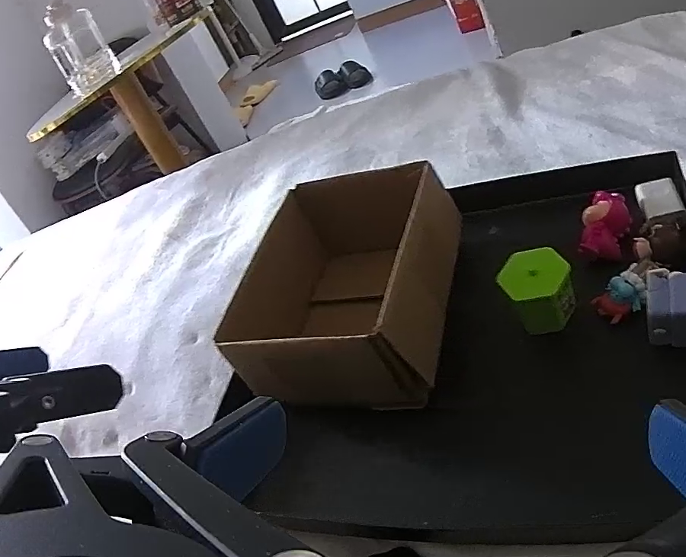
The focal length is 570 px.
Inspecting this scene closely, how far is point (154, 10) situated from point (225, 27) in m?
2.111

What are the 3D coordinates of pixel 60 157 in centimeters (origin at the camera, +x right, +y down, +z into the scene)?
(-95.7, -38.1, 169.3)

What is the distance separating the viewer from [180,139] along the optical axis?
6.197 feet

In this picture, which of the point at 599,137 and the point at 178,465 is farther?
the point at 599,137

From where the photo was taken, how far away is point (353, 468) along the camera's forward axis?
0.392m

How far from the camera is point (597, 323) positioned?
0.379 m

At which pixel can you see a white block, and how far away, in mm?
[661,202], 402 mm

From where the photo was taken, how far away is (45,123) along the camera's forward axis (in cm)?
108.2

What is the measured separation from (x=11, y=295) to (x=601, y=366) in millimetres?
1147

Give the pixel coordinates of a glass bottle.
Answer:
(75, 53)

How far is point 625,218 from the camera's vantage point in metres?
0.408

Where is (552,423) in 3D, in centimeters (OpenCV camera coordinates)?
(13.3, 9.6, 34.4)

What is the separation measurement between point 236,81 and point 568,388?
3028mm

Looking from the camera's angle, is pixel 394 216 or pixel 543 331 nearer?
pixel 543 331

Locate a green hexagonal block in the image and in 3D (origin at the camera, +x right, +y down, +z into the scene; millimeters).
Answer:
(537, 288), at (133, 7, 373)

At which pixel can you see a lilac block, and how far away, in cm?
(676, 308), 31.3 cm

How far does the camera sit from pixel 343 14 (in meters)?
3.070

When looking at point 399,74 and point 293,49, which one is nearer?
point 399,74

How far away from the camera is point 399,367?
1.205 feet

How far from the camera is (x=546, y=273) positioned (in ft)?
1.241

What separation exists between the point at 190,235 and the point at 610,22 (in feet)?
4.513

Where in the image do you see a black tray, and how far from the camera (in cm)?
(526, 433), 34.7 cm
